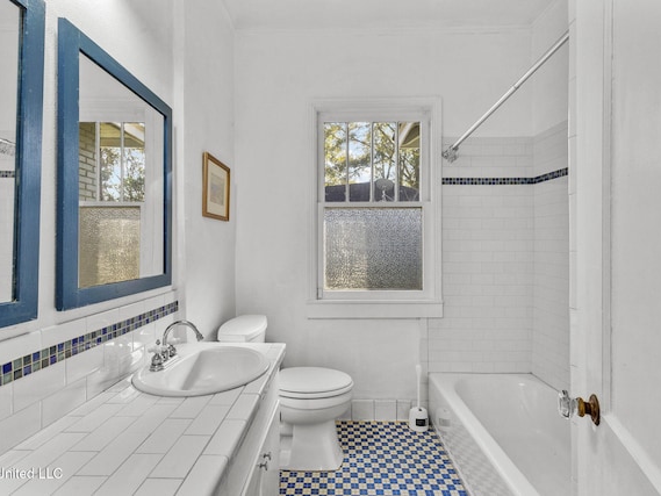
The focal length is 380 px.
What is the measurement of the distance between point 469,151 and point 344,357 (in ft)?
5.30

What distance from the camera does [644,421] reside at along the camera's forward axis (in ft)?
1.91

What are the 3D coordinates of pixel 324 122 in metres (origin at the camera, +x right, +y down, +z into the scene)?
(-0.04, -0.87, 2.64)

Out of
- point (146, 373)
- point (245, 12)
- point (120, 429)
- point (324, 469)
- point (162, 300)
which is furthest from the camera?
point (245, 12)

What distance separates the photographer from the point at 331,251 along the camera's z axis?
8.63 feet

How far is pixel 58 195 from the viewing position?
106cm

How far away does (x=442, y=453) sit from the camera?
7.08 feet

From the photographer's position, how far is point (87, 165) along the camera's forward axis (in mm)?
1184

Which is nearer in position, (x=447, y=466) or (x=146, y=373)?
(x=146, y=373)

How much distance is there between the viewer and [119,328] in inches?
52.1

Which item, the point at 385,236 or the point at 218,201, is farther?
the point at 385,236

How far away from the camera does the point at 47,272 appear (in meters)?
1.03

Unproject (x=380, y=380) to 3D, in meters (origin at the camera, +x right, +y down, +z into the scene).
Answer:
(0.34, 0.89, 2.56)

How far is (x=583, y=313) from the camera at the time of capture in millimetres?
792

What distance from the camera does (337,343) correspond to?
2.57 meters

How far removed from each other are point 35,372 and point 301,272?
170 cm

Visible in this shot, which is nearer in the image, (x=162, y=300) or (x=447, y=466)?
(x=162, y=300)

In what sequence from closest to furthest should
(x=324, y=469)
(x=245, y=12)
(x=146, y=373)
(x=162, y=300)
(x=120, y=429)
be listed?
(x=120, y=429) → (x=146, y=373) → (x=162, y=300) → (x=324, y=469) → (x=245, y=12)

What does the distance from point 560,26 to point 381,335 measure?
217 cm

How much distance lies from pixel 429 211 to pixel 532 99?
1.00 m

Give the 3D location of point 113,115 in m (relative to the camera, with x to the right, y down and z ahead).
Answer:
(-0.76, -0.46, 1.33)

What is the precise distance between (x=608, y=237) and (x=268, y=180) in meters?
2.14

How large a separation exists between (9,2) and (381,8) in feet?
6.58
